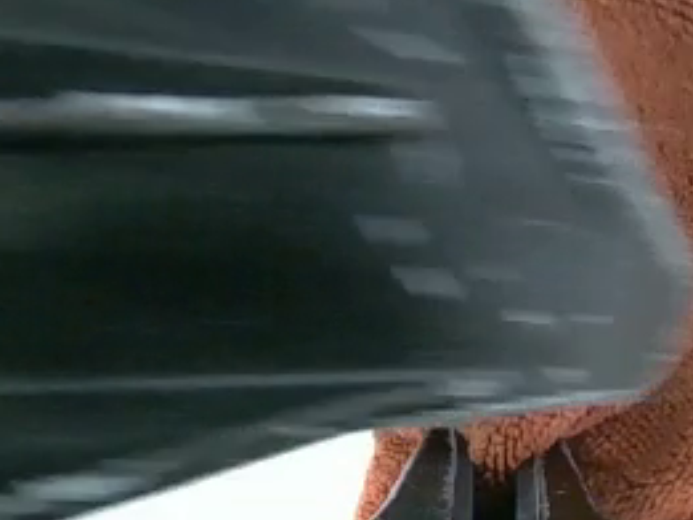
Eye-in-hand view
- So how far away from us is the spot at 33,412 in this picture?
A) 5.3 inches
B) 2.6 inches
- B)
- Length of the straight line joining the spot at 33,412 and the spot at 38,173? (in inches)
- 0.6 inches
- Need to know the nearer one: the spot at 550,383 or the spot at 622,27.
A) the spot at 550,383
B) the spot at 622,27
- A)
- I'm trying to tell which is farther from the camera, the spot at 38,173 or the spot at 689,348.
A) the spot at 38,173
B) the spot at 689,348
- B)
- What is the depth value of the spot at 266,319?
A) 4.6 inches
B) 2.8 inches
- B)
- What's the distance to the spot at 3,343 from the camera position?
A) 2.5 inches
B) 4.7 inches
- A)
